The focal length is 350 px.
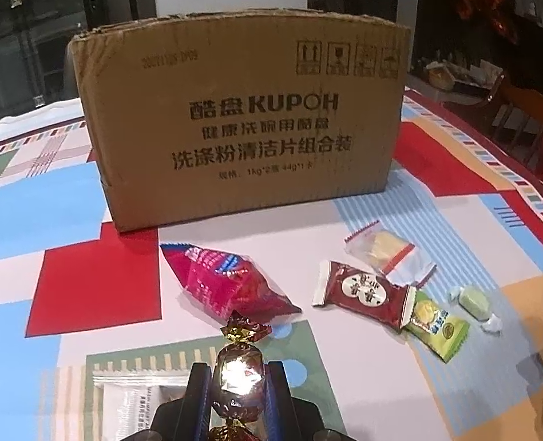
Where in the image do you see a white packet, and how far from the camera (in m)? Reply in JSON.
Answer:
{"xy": [132, 404], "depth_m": 0.131}

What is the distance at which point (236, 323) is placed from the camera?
129 millimetres

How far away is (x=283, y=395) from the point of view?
0.087 metres

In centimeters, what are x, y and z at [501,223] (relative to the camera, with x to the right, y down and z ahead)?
(22.9, -0.8, 29.7)

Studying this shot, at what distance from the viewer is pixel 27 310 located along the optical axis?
196mm

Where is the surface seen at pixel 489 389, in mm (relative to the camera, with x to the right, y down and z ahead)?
(135, 93, 164)

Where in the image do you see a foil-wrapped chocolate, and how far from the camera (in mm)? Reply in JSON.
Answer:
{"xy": [238, 391], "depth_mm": 99}

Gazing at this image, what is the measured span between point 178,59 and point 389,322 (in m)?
0.201

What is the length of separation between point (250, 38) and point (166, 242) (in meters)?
0.157

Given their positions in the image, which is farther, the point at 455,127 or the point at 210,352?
the point at 455,127

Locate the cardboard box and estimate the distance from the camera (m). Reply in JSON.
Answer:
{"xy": [241, 124], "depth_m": 0.232}

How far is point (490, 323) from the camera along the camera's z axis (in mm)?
199

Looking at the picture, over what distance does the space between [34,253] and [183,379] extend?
18.4 cm

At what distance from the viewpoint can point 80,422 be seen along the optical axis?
141 millimetres

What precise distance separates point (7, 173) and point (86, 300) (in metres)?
0.295

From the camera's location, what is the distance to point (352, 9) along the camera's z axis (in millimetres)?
2977

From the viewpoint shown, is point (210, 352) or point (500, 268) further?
point (500, 268)

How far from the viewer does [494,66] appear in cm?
211.4

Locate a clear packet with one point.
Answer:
[389,250]

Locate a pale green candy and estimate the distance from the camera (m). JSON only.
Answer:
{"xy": [475, 301], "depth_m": 0.205}

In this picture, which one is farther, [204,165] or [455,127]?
[455,127]

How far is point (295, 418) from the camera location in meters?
0.077

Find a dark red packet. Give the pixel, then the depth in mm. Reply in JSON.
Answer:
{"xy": [364, 293], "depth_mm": 199}
